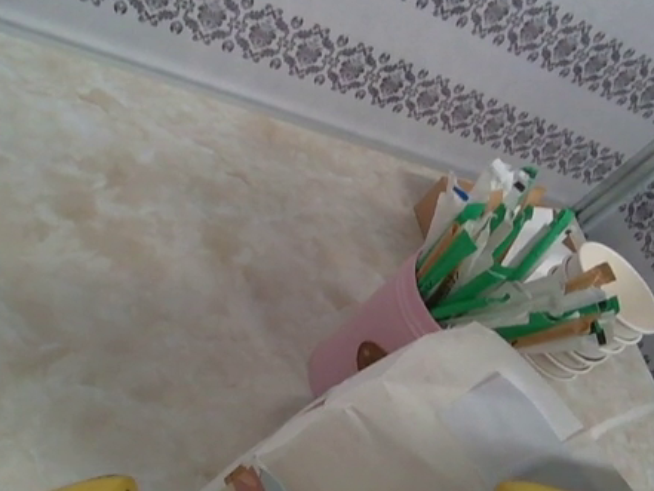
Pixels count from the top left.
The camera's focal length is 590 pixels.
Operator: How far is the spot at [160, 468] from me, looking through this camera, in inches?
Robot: Maybe 15.5 in.
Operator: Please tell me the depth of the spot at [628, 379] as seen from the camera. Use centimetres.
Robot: I'd say 75.7 cm.
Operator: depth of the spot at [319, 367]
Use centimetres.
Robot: It's 49.6 cm away.
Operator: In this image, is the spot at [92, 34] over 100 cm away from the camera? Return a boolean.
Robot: False
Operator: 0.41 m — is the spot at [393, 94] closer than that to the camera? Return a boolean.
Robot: False
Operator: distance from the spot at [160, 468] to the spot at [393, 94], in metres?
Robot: I get 0.550 m.
